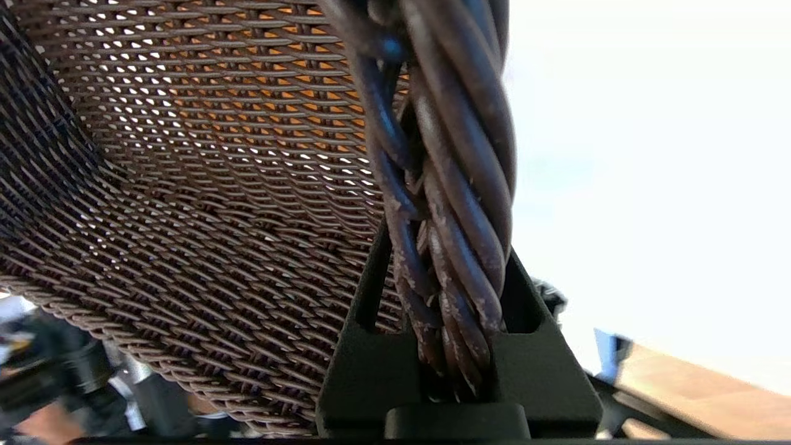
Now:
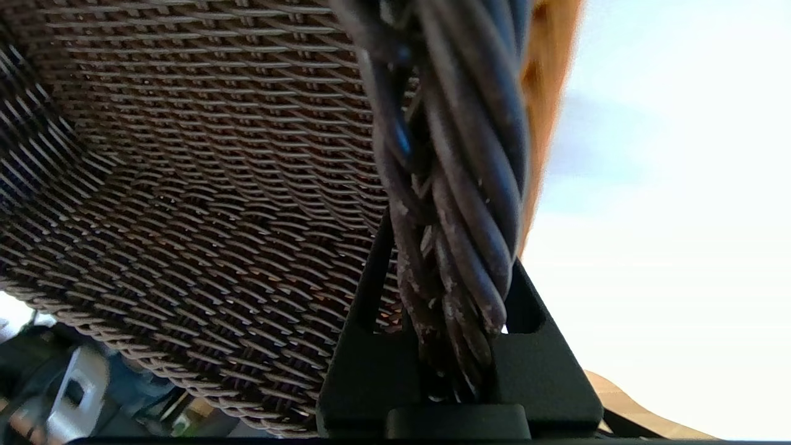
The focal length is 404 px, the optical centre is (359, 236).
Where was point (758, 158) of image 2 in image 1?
[656, 72]
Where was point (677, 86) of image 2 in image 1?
[558, 22]
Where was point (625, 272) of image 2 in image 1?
[588, 211]
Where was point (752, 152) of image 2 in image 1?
[647, 67]
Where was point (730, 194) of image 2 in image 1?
[651, 112]
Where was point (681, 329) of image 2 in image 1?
[671, 275]
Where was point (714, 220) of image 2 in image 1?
[650, 141]
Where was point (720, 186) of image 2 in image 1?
[638, 105]
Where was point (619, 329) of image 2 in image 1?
[601, 279]
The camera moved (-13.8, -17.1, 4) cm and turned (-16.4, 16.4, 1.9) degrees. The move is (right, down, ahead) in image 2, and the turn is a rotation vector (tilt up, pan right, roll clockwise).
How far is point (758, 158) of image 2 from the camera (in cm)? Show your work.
Match in image 1: (656, 72)
Lens distortion: too large to triangulate
Estimated depth ≈ 26.6 cm
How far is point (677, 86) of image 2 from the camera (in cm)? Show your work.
Match in image 1: (558, 22)
Lens distortion: too large to triangulate
Estimated depth ≈ 24.7 cm
